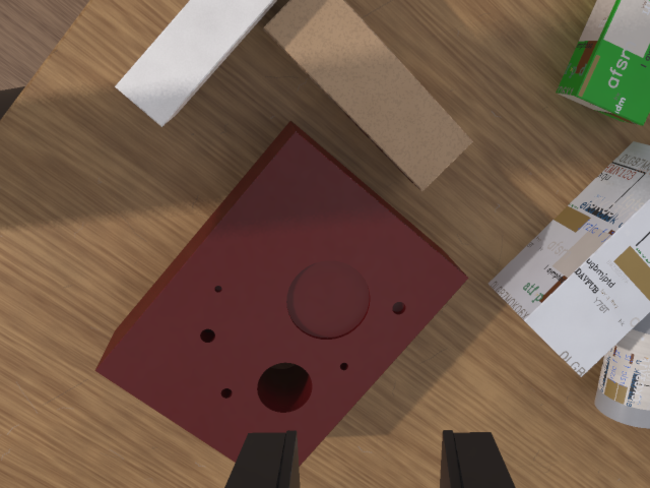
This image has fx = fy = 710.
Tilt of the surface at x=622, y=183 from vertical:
0°
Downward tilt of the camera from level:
74°
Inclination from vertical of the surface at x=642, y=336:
50°
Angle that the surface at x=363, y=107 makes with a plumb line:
90°
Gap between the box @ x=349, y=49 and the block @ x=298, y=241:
2 cm
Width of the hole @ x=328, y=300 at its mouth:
5 cm
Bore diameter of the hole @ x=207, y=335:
1 cm
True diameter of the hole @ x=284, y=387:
4 cm
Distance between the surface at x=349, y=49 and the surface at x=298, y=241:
12 cm
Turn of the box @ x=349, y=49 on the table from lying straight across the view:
45°
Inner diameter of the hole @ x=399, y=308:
1 cm
